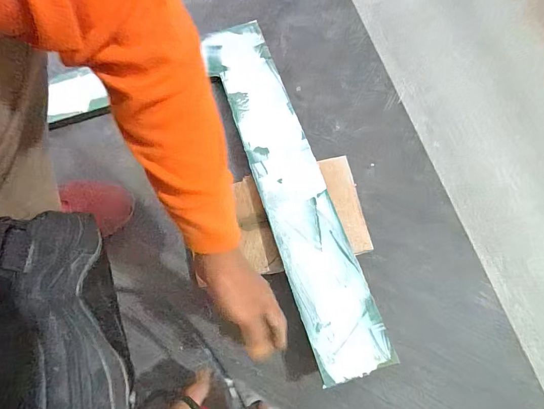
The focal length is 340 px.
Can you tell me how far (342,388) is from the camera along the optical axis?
48.1 centimetres

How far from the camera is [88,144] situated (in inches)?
23.87

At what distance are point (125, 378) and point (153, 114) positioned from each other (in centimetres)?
20.1

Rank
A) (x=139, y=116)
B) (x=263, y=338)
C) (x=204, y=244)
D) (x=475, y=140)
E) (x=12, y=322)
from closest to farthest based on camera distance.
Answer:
(x=12, y=322), (x=139, y=116), (x=204, y=244), (x=263, y=338), (x=475, y=140)

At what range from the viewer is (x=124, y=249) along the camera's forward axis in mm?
552

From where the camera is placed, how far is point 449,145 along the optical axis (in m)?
0.585

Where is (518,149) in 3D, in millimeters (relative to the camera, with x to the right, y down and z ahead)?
(423, -94, 587)

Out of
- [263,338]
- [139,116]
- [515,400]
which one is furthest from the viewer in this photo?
[515,400]

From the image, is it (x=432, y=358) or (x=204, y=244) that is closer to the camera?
(x=204, y=244)

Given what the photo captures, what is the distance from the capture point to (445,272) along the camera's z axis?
0.532 metres

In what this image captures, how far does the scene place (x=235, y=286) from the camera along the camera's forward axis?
1.108 feet

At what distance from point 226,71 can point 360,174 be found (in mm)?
299

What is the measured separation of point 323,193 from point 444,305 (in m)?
0.247

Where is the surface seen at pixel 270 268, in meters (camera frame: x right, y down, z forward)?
(-0.002, 0.096, 0.517)

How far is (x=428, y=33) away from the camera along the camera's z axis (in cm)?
65.0

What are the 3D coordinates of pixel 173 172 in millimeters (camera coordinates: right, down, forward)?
(-84, -27, 291)

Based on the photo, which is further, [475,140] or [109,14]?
[475,140]

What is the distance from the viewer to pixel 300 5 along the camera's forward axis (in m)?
0.676

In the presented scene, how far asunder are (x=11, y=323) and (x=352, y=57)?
2.103 feet

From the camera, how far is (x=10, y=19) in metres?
0.174

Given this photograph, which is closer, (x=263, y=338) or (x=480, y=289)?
(x=263, y=338)

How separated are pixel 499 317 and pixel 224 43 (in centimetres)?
64.4

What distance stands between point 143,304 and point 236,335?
151mm
